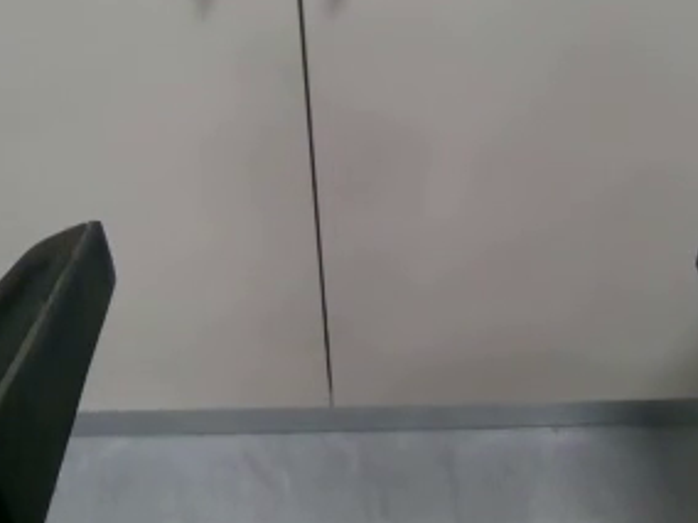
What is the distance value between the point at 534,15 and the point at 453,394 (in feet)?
1.321

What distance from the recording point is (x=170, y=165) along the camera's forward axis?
594 millimetres

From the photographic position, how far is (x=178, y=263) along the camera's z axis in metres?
0.663

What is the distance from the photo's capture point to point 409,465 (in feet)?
2.915

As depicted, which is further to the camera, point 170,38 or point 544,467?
point 544,467

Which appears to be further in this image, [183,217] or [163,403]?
[163,403]

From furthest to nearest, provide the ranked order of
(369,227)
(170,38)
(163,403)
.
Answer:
(163,403), (369,227), (170,38)

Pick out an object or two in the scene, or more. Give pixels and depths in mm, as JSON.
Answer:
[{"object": "shut cabinet doors", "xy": [554, 121], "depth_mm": 576}]

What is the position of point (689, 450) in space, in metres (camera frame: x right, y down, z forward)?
(0.378, 0.210, 0.883)

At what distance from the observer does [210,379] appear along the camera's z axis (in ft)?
2.529

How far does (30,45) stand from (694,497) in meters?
0.762

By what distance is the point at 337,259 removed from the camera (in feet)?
2.179

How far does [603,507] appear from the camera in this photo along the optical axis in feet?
2.746

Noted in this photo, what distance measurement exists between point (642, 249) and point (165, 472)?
55.8 centimetres

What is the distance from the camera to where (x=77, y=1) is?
1.662 feet

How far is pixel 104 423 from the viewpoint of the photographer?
90.5 centimetres

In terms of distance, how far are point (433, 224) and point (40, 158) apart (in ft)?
0.986

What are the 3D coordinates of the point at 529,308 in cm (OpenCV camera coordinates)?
(16.0, 4.1, 70.9)
